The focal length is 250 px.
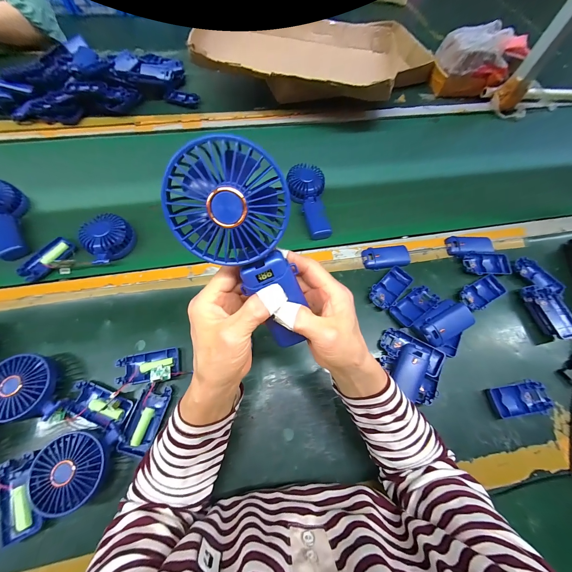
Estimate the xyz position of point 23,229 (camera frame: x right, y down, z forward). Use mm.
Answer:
(-531, -113, 499)

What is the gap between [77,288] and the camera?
439 millimetres

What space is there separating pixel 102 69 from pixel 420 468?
3.537 ft

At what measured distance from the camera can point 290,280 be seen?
0.21 m

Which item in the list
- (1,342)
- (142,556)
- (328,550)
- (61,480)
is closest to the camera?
(142,556)

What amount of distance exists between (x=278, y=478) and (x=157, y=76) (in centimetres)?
100.9

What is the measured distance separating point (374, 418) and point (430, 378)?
18.8 cm

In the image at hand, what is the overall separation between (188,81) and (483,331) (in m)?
1.04

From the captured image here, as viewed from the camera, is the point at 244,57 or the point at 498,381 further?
the point at 244,57

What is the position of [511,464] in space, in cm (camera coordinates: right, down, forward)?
(34.3, 27.2, 37.7)

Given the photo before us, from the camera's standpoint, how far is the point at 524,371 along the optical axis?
1.399ft

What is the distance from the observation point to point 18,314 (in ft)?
1.37

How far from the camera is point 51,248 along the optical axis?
0.47 m

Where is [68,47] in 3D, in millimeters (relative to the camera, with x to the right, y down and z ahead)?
(-579, -634, 657)

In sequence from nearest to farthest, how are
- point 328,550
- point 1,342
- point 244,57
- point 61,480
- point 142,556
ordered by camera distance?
point 142,556 < point 328,550 < point 61,480 < point 1,342 < point 244,57

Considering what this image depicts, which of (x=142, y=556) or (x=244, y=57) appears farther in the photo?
(x=244, y=57)

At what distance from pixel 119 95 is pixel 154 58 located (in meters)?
0.21

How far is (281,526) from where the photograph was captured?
0.24 m

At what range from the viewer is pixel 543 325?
46.5 centimetres

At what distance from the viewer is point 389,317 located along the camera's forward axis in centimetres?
45.8

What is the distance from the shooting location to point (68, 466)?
1.010ft

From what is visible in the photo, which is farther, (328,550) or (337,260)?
(337,260)

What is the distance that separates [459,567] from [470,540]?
0.083 feet
